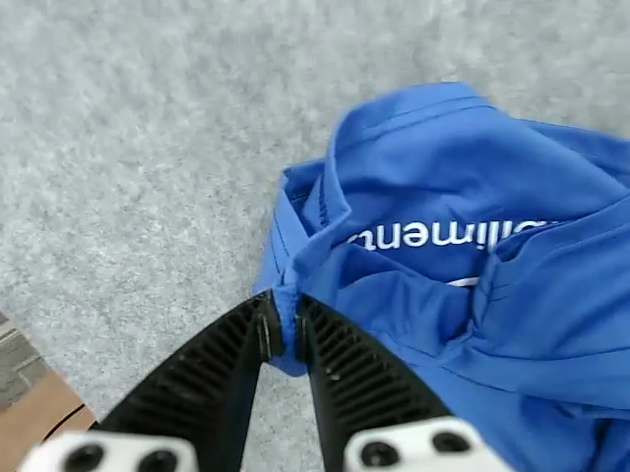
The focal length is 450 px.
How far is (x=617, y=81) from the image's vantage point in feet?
0.727

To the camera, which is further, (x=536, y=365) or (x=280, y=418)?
(x=280, y=418)

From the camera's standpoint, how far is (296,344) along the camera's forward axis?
127 millimetres

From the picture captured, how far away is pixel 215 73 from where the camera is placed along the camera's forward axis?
22.0 centimetres

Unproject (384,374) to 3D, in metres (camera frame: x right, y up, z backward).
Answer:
(0.017, -0.030, -0.095)

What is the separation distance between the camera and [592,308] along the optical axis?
0.647 ft

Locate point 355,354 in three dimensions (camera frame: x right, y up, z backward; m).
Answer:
(0.012, -0.028, -0.102)

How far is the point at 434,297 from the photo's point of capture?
8.36 inches

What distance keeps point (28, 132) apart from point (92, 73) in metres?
0.045

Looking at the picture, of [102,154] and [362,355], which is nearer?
[362,355]

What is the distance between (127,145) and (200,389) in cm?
17.1

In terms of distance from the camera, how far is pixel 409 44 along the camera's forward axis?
21.8 centimetres

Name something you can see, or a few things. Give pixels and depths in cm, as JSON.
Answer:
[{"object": "crumpled blue cloth shirt", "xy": [473, 177], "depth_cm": 19.6}]

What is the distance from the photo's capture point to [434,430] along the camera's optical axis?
0.076m

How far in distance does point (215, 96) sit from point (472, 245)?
0.471ft

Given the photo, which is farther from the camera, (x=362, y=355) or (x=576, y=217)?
(x=576, y=217)

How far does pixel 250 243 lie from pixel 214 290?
0.034 metres

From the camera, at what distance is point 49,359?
25.2 centimetres
